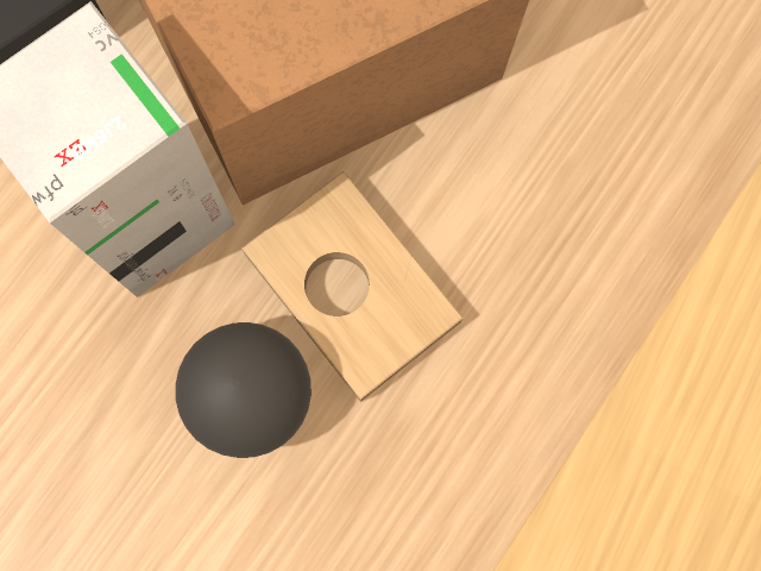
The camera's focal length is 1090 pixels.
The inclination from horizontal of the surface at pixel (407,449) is 0 degrees.
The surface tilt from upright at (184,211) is 0 degrees.
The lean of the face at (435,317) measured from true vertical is 90 degrees.
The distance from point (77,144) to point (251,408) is 9.8 cm.
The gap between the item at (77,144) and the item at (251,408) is 2.9 cm.
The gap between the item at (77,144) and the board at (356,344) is 1.0 cm.
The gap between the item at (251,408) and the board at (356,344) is 0.8 cm.
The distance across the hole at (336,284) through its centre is 2.2 cm.
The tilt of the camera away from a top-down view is 11 degrees.
